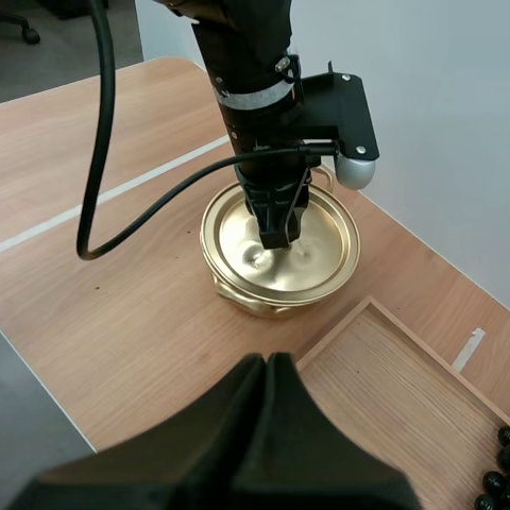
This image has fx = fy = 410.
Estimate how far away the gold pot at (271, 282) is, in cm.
42.8
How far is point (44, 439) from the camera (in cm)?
97.3
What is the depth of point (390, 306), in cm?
50.6
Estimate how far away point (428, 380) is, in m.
0.450
